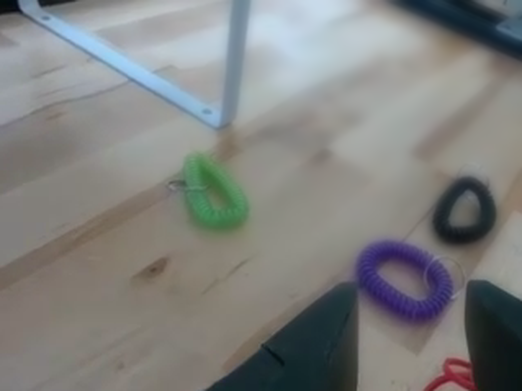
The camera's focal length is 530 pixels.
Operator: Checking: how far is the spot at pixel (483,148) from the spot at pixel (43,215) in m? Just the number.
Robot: 0.307
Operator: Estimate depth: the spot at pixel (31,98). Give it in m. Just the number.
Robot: 0.375
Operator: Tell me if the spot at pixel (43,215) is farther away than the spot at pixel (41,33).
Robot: no
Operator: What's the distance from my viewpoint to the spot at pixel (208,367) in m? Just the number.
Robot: 0.233
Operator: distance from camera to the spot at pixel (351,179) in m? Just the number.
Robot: 0.349
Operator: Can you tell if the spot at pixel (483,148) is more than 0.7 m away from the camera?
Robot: no
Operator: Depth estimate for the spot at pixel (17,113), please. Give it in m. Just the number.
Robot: 0.360
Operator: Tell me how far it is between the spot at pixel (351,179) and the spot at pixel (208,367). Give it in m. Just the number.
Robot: 0.165
